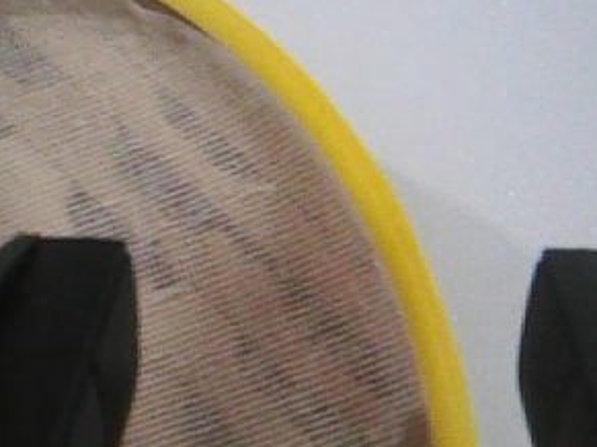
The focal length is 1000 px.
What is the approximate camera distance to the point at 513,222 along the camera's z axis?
29.1cm

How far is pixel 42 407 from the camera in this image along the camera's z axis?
0.089 m

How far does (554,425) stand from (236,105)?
159mm

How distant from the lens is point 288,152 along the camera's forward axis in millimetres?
247

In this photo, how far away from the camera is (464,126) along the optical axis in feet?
0.964

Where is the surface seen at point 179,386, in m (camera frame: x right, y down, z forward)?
(-0.029, 0.040, 0.258)

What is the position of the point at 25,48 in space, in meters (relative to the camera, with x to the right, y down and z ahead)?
(-0.069, -0.044, 0.253)

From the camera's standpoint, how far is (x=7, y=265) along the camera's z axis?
0.343 feet

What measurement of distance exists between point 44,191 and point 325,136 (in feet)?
0.261

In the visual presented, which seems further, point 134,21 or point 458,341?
point 458,341

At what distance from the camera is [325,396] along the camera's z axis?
0.253 m

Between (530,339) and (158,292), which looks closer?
(530,339)

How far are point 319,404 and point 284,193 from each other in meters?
0.052

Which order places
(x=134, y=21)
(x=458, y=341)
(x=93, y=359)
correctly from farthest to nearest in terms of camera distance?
(x=458, y=341) → (x=134, y=21) → (x=93, y=359)

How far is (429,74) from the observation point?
296 mm

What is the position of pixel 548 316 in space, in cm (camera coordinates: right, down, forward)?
(2.6, 1.0, 10.7)

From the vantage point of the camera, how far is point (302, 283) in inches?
9.93

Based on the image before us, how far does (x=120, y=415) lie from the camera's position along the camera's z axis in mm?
108

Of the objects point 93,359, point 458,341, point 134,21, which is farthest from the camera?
point 458,341

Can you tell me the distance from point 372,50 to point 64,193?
0.100 metres

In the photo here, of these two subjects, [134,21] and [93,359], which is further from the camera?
[134,21]

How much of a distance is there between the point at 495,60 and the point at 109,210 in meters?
0.121

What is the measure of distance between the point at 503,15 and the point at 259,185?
9.9 centimetres
